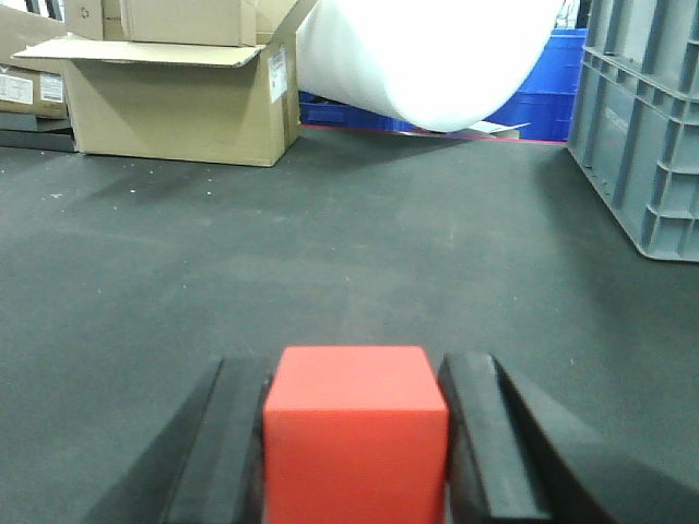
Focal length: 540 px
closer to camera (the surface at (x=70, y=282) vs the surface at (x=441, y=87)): the surface at (x=70, y=282)
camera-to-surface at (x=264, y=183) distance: 1.073 metres
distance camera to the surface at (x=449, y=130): 1.267 metres
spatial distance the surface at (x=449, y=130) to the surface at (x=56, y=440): 1.024 metres
